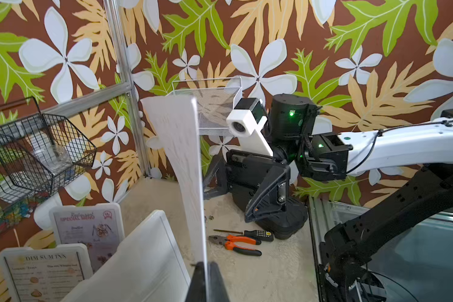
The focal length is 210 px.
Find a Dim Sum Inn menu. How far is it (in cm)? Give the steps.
Position in the image: (43, 273)
Edges: (9, 292), (90, 264)
Span in pixels = √((90 - 9)² + (292 - 264)²) = 86 px
Actual span ≈ 18.0 cm
Distance from the camera = focal length · actual span / span in pixels = 210 · 18.0 / 86 = 44.0 cm
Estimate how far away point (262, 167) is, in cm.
29.9
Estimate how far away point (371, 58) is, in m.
0.54
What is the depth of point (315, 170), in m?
0.34
